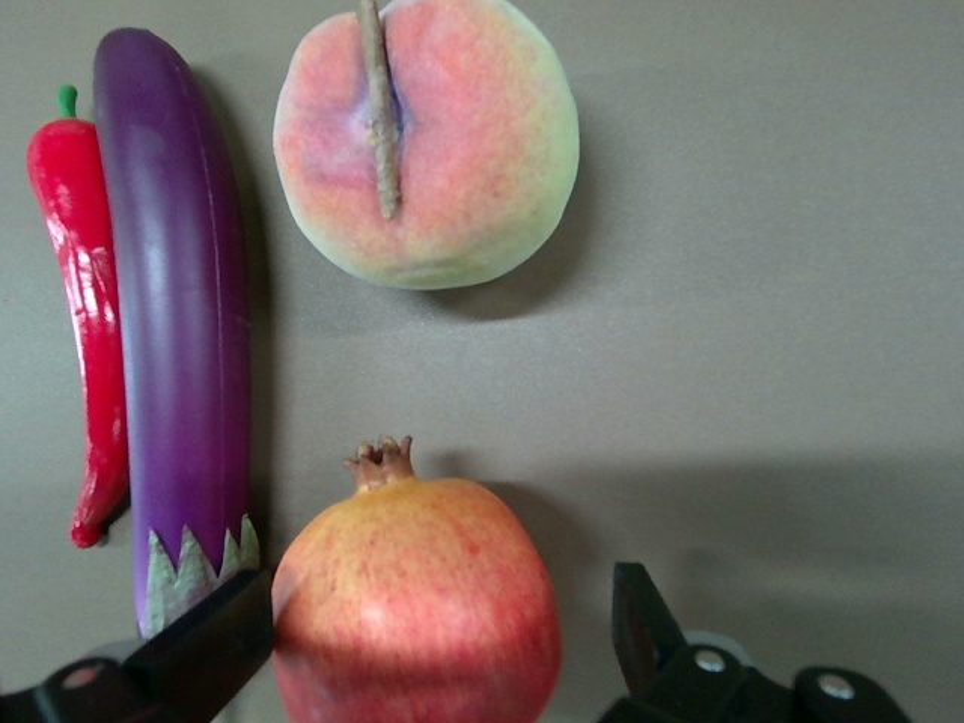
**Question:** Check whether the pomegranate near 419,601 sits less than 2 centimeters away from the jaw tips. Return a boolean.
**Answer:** false

